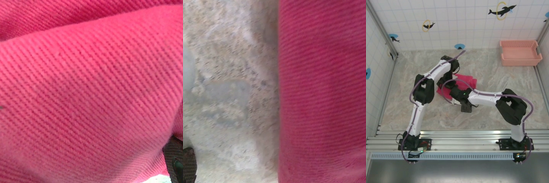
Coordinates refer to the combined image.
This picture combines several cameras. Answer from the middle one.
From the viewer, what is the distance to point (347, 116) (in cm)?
7.2

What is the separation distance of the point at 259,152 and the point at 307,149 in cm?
4.5

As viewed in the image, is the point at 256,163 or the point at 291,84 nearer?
the point at 291,84

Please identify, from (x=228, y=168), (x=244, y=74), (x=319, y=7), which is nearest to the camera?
(x=319, y=7)

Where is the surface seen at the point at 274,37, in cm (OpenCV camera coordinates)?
(0.0, -2.5, 9.0)

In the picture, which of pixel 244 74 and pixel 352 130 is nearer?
pixel 352 130

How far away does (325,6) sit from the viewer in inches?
2.46

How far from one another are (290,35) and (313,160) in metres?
0.05

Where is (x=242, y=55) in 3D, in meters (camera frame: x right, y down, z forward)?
(-0.014, -0.016, 0.089)

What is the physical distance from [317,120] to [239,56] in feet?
0.14

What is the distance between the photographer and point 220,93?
9.3cm

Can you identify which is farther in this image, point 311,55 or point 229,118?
point 229,118

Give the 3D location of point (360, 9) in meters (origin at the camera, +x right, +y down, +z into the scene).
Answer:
(0.027, -0.026, 0.060)

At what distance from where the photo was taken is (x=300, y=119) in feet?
0.26

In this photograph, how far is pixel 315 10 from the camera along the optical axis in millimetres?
64

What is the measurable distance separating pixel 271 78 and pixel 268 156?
5.2 cm

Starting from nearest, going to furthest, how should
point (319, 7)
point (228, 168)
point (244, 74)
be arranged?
point (319, 7)
point (244, 74)
point (228, 168)

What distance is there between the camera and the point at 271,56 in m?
0.09

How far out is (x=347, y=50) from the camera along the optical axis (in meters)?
0.07

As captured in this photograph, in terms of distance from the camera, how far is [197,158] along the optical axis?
10.4cm

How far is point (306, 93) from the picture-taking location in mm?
74

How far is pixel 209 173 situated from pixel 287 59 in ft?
0.26

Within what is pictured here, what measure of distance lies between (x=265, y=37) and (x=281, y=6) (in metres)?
0.02
